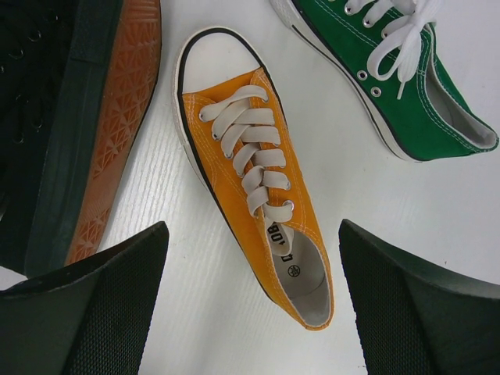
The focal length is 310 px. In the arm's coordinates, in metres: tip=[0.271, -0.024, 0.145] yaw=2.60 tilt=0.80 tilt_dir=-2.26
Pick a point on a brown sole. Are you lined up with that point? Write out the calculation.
Brown sole: at (134, 64)
Spot straight below the gripper: (234, 202)
Offset right in the image ≈ -0.067 m
Offset up in the image ≈ 0.095 m
Image right, in the arm's axes = (cos(yaw), sin(yaw)) = (cos(2.60), sin(2.60)) = (-0.857, 0.516)
Image up, in the arm's axes = (-sin(yaw), cos(yaw)) = (-0.516, -0.857)
Move = offset right × image right + offset up × image up = -0.067 × (-0.857, 0.516) + 0.095 × (-0.516, -0.857) = (0.008, -0.116) m
Target = tip + move = (0.271, -0.024) + (0.008, -0.116) = (0.279, -0.140) m
Length of the move = √(0.008² + (-0.116)²) = 0.116 m
Lined up (within 0.02 m)? 0.116 ≥ 0.02, so no
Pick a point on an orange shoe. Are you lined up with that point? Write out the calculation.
Orange shoe: at (231, 124)
Spot straight below the gripper: (234, 202)
Offset right in the image ≈ -0.002 m
Offset up in the image ≈ 0.058 m
Image right, in the arm's axes = (cos(yaw), sin(yaw)) = (cos(2.60), sin(2.60)) = (-0.857, 0.516)
Image up, in the arm's axes = (-sin(yaw), cos(yaw)) = (-0.516, -0.857)
Move = offset right × image right + offset up × image up = -0.002 × (-0.857, 0.516) + 0.058 × (-0.516, -0.857) = (-0.028, -0.051) m
Target = tip + move = (0.271, -0.024) + (-0.028, -0.051) = (0.243, -0.075) m
Length of the move = √((-0.028)² + (-0.051)²) = 0.058 m
Lined up (within 0.02 m)? 0.058 ≥ 0.02, so no
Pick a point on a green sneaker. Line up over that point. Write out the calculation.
Green sneaker: at (420, 115)
Spot straight below the gripper: (234, 202)
Offset right in the image ≈ 0.148 m
Offset up in the image ≈ 0.068 m
Image right, in the arm's axes = (cos(yaw), sin(yaw)) = (cos(2.60), sin(2.60)) = (-0.857, 0.516)
Image up, in the arm's axes = (-sin(yaw), cos(yaw)) = (-0.516, -0.857)
Move = offset right × image right + offset up × image up = 0.148 × (-0.857, 0.516) + 0.068 × (-0.516, -0.857) = (-0.162, 0.018) m
Target = tip + move = (0.271, -0.024) + (-0.162, 0.018) = (0.109, -0.006) m
Length of the move = √((-0.162)² + 0.018²) = 0.163 m
Lined up to begin with (within 0.02 m)? 0.163 ≥ 0.02, so no
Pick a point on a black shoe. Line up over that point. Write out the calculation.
Black shoe: at (80, 58)
Spot straight below the gripper: (234, 202)
Offset right in the image ≈ -0.089 m
Offset up in the image ≈ 0.089 m
Image right, in the arm's axes = (cos(yaw), sin(yaw)) = (cos(2.60), sin(2.60)) = (-0.857, 0.516)
Image up, in the arm's axes = (-sin(yaw), cos(yaw)) = (-0.516, -0.857)
Move = offset right × image right + offset up × image up = -0.089 × (-0.857, 0.516) + 0.089 × (-0.516, -0.857) = (0.030, -0.122) m
Target = tip + move = (0.271, -0.024) + (0.030, -0.122) = (0.301, -0.146) m
Length of the move = √(0.030² + (-0.122)²) = 0.126 m
Lined up to begin with (within 0.02 m)? 0.126 ≥ 0.02, so no
